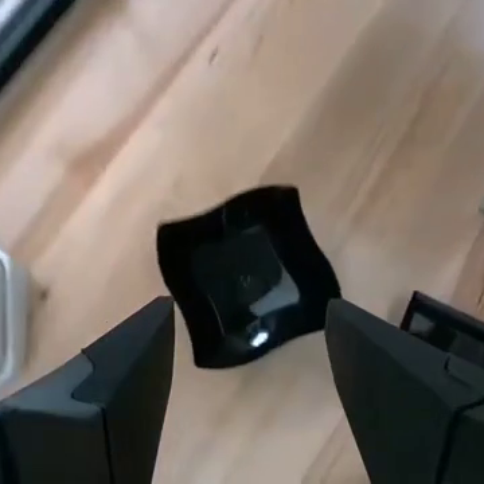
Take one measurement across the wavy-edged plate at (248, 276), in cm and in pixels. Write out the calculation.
Actual size ≈ 9.4 cm
Edge pixels: (219, 205), (275, 347)
Size in pixels = √((275 − 219)² + (347 − 205)²) = 153 px
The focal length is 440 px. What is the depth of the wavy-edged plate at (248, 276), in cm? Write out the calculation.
Distance from the camera = focal length × actual size / size in pixels = 440 × 9.4 / 153 = 27.0 cm
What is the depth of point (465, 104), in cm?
29.7
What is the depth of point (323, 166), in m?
0.292
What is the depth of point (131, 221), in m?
0.290
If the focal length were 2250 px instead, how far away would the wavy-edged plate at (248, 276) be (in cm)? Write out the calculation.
Distance from the camera = focal length × actual size / size in pixels = 2250 × 9.4 / 153 = 138.2 cm
